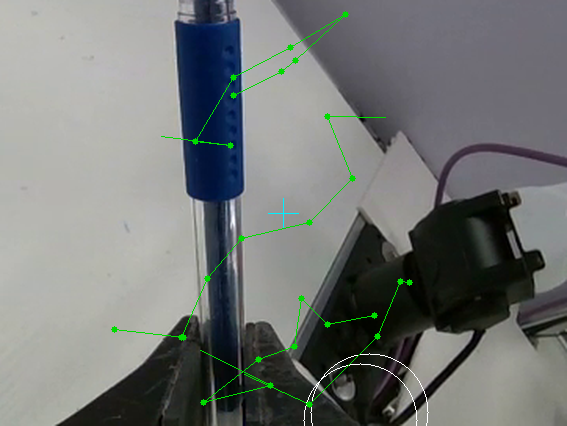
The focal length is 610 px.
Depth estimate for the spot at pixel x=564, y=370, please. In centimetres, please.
82.7 centimeters

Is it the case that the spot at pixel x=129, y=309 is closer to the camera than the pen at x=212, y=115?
No

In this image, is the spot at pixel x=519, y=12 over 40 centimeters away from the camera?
Yes

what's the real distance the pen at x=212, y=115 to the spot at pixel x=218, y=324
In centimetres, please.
4.1 centimeters

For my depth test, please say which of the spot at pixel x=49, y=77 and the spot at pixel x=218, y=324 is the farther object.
The spot at pixel x=49, y=77

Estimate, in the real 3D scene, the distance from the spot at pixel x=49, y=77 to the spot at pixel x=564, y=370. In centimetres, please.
75.1 centimeters

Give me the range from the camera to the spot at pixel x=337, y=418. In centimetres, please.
8.4 centimeters

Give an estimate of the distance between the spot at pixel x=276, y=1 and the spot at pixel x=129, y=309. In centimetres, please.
48.9 centimeters

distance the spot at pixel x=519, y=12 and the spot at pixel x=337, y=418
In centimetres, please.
64.9 centimeters

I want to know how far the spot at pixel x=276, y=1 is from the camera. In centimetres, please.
72.2 centimeters

